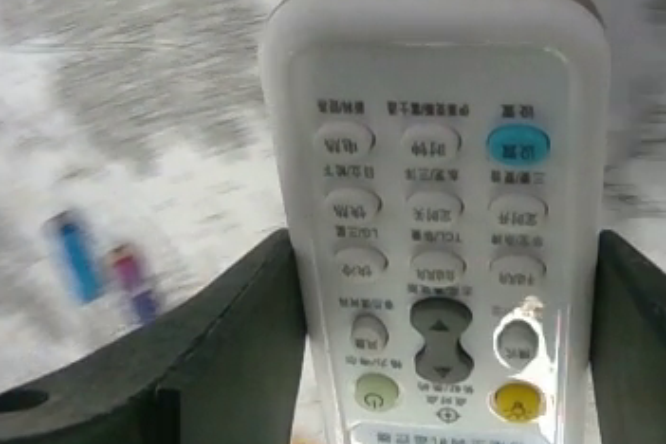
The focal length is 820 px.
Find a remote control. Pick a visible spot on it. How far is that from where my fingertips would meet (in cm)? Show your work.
Where the fingertips would meet: at (447, 245), depth ≈ 14.9 cm
Remote control: at (435, 73), depth ≈ 11.0 cm
Forward = object depth - fingertip depth = 11.0 - 14.9 = -3.9 cm
Right of the fingertips ≈ -0.1 cm
Down from the fingertips ≈ -2.8 cm
Total distance = √(forward² + right² + down²) = √((-3.9)² + (-0.1)² + (-2.8)²) = 4.8 cm
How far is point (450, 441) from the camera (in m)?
0.149
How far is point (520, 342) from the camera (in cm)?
13.3
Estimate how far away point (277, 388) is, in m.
0.120
